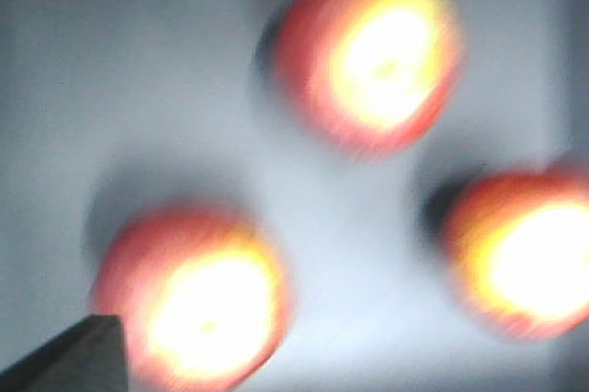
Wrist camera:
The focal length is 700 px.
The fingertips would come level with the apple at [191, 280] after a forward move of 11 centimetres.
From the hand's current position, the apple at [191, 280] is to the left.
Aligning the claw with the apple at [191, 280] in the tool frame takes 6 centimetres to the left and 4 centimetres down.
